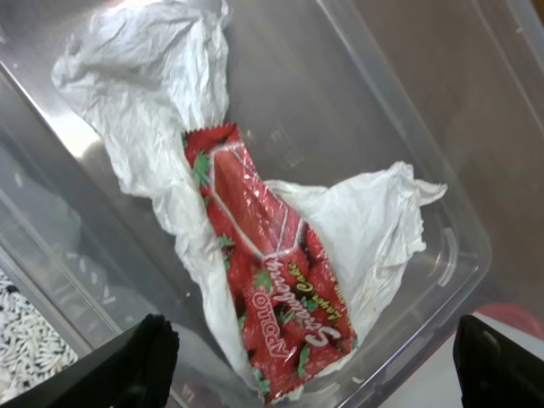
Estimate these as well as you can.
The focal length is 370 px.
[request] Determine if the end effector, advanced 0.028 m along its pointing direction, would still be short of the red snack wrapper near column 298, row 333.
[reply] Yes
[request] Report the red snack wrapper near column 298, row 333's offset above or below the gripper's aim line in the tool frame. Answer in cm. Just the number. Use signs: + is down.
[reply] 6.3
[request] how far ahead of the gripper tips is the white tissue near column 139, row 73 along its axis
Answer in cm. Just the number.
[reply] 10.4
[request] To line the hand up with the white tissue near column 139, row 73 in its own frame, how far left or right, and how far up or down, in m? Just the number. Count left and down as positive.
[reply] 0.079, -0.053
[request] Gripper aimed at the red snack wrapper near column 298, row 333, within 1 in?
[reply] No
